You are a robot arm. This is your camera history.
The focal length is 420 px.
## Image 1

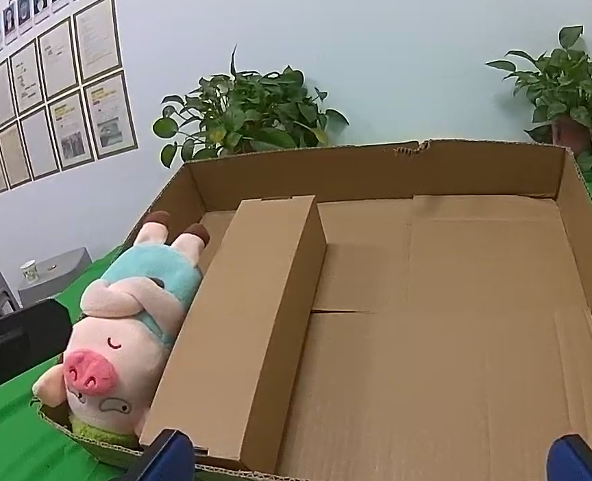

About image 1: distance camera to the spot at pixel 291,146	1047 mm
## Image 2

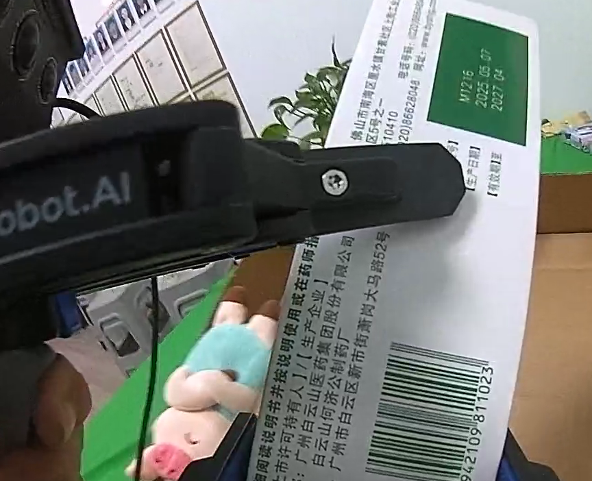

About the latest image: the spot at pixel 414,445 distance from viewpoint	89 mm
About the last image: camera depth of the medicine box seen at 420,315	98 mm
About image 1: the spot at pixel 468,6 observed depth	918 mm
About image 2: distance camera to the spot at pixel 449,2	132 mm
